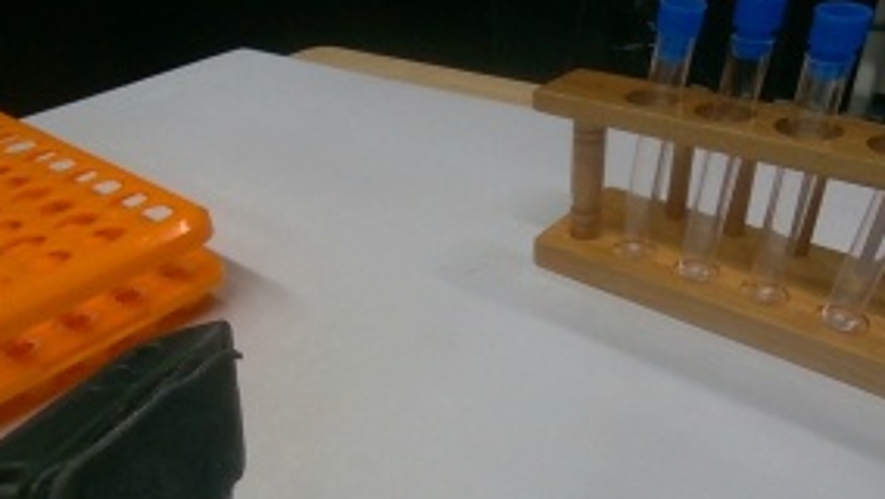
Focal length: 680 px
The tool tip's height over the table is 106 millimetres.
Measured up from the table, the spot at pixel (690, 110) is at 86 millimetres.
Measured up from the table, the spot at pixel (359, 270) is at 0 millimetres.
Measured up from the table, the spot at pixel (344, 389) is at 0 millimetres.
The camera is 179 millimetres above the table.
